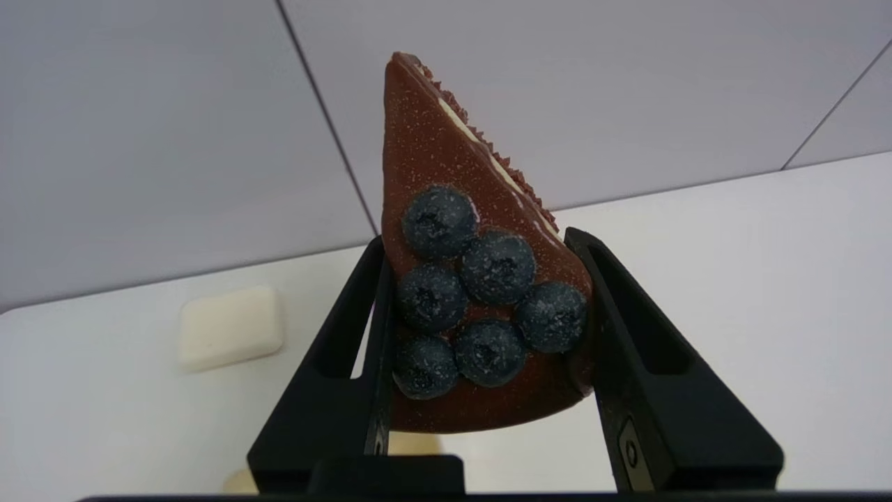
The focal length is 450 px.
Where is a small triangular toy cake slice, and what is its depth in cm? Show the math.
Pixel: (474, 292)
Endpoints: (384, 244), (558, 235)
Size in the image = sqrt((558 - 384)^2 + (244 - 235)^2) = 174 px
Real size ≈ 4.4 cm
Depth = focal length * real size / size in the image = 450 * 4.4 / 174 = 11.4 cm
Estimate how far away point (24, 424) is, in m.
0.392
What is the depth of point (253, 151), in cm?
31.5
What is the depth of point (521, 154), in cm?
36.2
